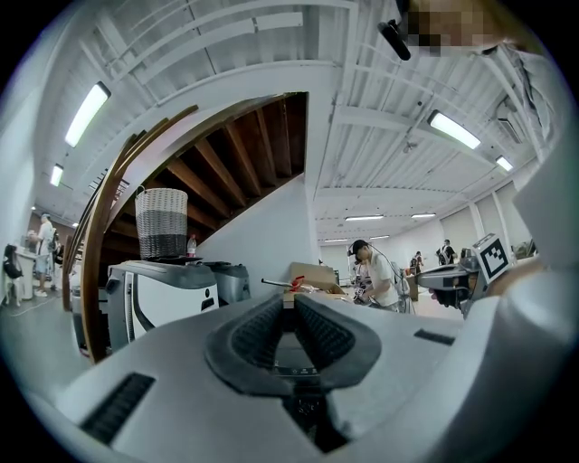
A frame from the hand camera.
* **lens-to-spot at pixel column 311, row 219 distance (m):** 2.2
* **the spot at pixel column 375, row 193 distance from the spot at pixel column 387, row 132 (m):** 1.7
* **camera distance the spot at pixel column 368, row 228 minus the spot at pixel column 278, row 206 (m):** 2.5
* **straight-line distance the spot at pixel column 311, row 219 to the spot at pixel column 368, row 228 (m):** 3.4
* **the spot at pixel column 253, row 234 depth from viewpoint (m):** 1.9
